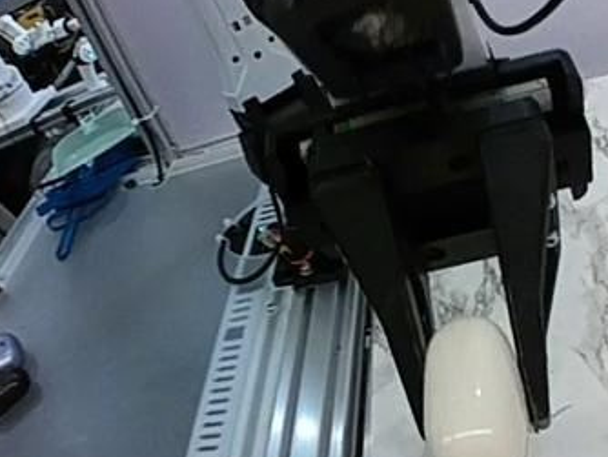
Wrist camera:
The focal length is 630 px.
range delta the point at (188, 186) minus the point at (217, 405)	30.1 centimetres.
camera-to-point at (66, 452) distance	50.4 centimetres.
the point at (341, 117) depth estimate	19.3 centimetres.
estimated 3D distance, the point at (66, 452) to the point at (13, 37)	100.9 centimetres.
sensor-to-point at (13, 37) distance	120.6 centimetres.
